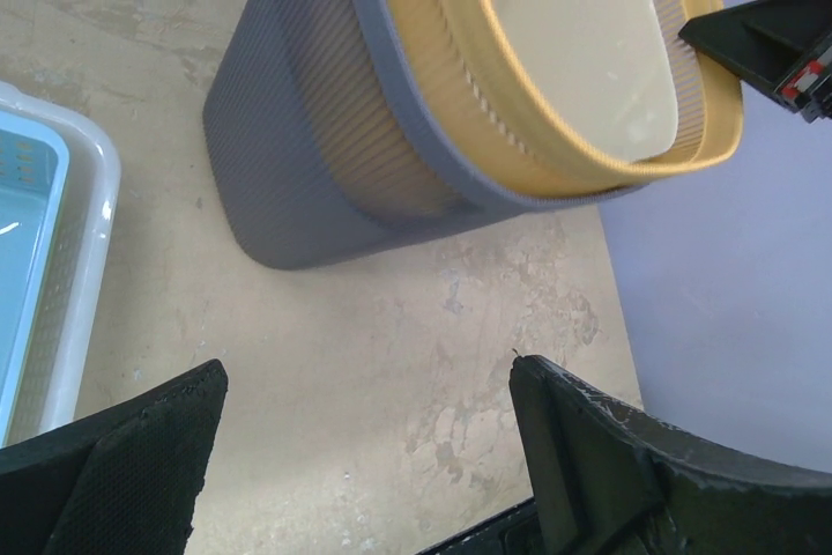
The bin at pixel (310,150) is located 20 centimeters from the end effector's fingertips.
